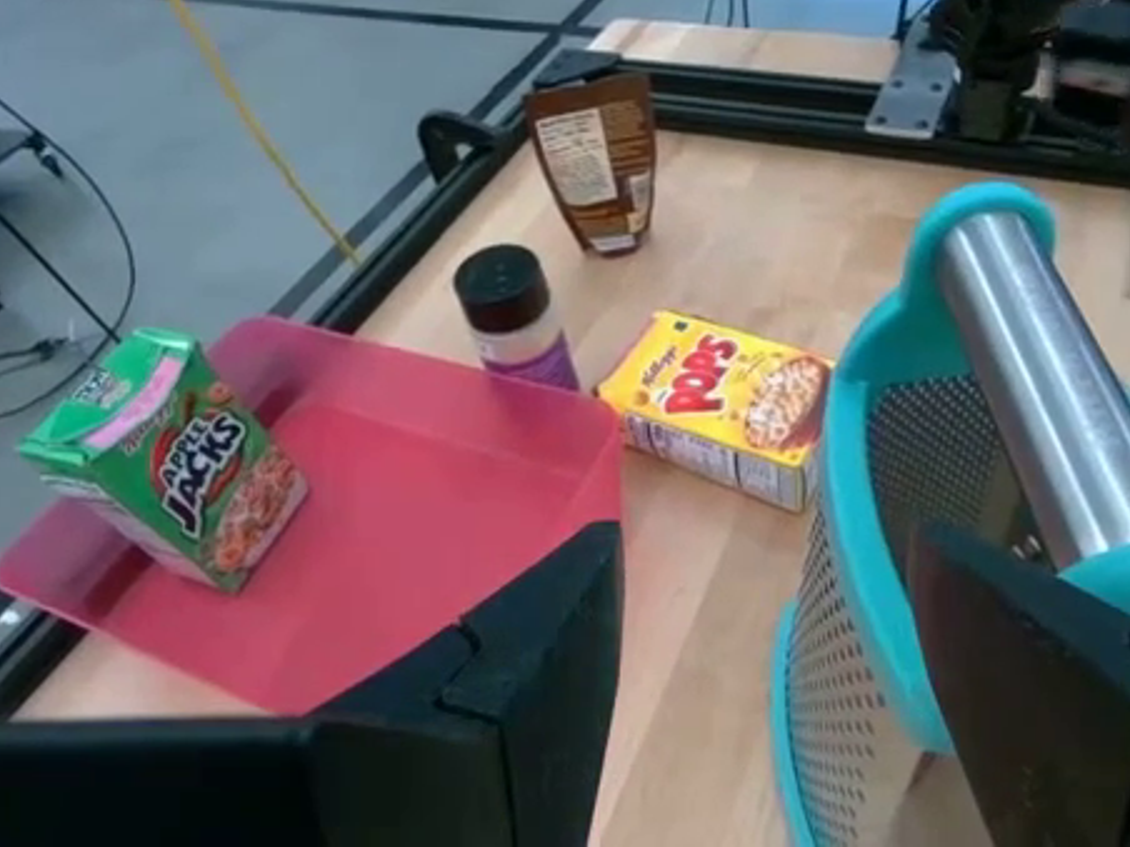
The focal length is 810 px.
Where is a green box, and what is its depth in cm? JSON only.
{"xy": [148, 445], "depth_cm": 35.7}
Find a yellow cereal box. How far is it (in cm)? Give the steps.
Position in the image: (711, 388)
Edge pixels: (692, 472), (739, 332)
Size in the image = √((739 − 692)² + (472 − 332)²) = 148 px
Actual size ≈ 8.1 cm
Depth = focal length × actual size ÷ size in the image = 810 × 8.1 ÷ 148 = 44.3 cm
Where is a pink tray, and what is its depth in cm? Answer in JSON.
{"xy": [456, 458], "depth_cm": 46.6}
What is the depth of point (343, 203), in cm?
220.8
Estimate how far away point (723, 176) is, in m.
0.62
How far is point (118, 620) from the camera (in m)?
0.42
